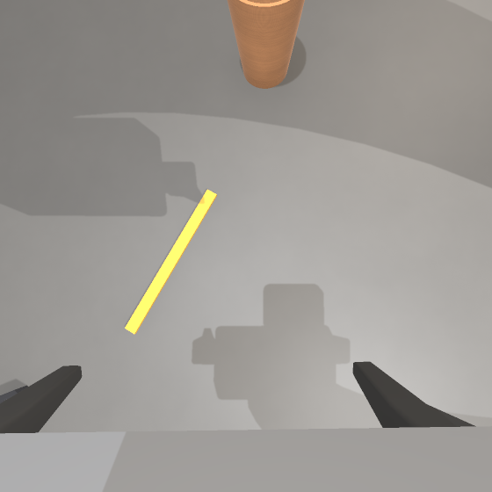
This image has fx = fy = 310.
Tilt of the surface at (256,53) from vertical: 6°
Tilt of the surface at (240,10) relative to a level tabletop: 84°
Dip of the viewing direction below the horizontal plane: 80°
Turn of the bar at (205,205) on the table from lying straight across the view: 61°
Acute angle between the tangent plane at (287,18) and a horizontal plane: 84°
